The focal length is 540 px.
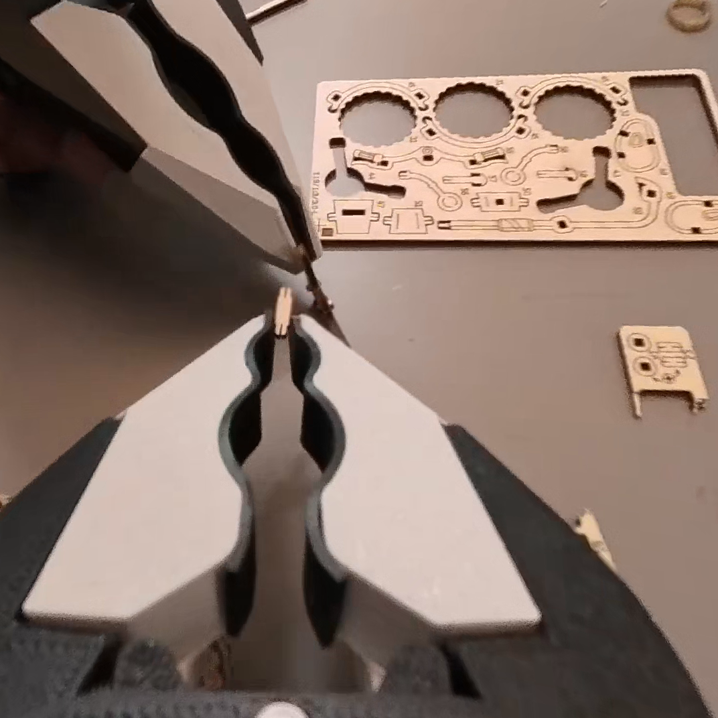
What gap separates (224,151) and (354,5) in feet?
0.570

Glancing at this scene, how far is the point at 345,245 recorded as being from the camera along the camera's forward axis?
0.707 feet

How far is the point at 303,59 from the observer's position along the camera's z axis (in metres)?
0.263

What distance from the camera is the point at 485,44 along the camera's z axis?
269mm

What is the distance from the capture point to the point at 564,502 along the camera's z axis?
6.91 inches

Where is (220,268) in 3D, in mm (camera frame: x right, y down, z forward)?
(-57, -35, 208)

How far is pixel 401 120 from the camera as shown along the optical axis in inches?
9.71

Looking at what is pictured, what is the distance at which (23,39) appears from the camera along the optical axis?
0.413 ft

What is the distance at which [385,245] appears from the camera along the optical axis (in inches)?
8.52

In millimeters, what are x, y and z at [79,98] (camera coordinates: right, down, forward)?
(-74, -68, 132)

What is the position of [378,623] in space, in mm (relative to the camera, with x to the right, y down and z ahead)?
(2, 34, 70)

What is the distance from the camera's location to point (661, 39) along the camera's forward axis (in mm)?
272

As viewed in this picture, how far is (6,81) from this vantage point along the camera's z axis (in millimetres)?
127
